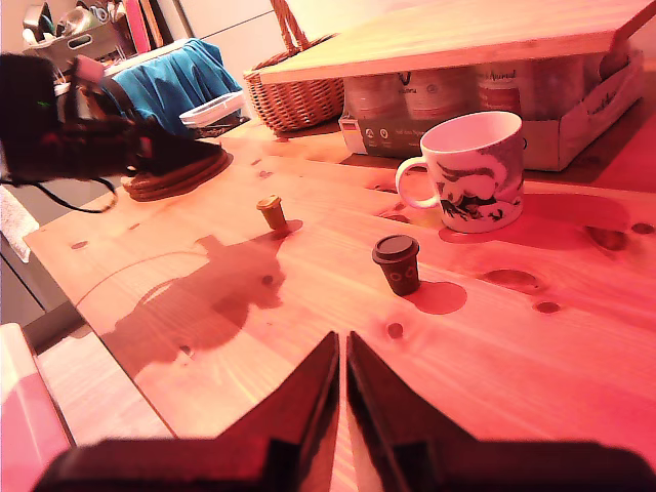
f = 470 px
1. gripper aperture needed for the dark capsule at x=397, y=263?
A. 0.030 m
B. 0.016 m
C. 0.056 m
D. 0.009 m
A.
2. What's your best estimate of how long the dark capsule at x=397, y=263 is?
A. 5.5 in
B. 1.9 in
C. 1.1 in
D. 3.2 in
B.
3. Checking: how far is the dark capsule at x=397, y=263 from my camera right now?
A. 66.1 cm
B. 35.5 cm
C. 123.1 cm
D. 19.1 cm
B.
